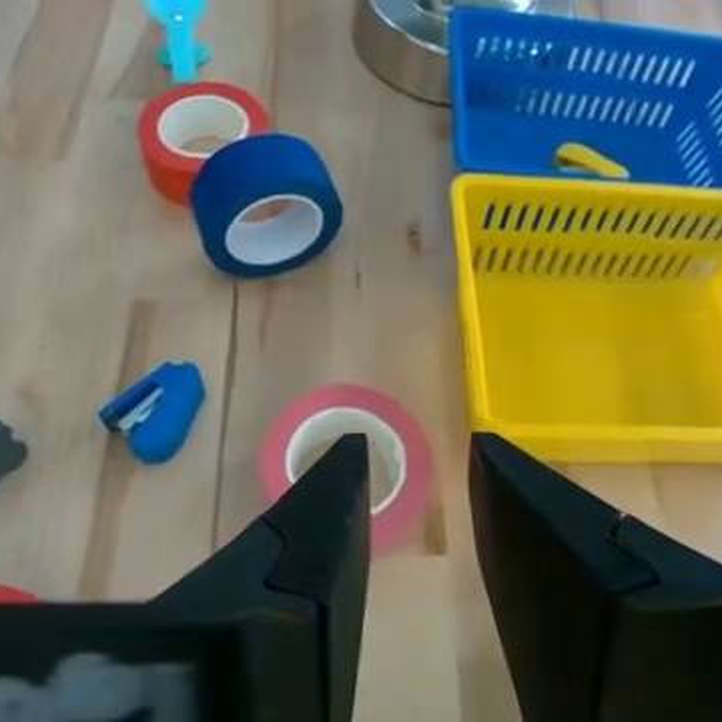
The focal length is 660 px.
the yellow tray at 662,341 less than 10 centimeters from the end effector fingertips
No.
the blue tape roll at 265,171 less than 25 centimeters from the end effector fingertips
Yes.
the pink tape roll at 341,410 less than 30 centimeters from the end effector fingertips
Yes.
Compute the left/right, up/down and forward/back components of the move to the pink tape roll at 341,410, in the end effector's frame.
Left: 2.2 centimeters, then down: 4.7 centimeters, then forward: 12.5 centimeters.
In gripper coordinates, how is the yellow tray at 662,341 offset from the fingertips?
Right: 12.4 centimeters, then down: 4.3 centimeters, then forward: 19.0 centimeters.
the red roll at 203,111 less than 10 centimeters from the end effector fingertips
No.
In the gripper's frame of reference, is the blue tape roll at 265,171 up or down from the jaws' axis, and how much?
Up: 3.5 centimeters.
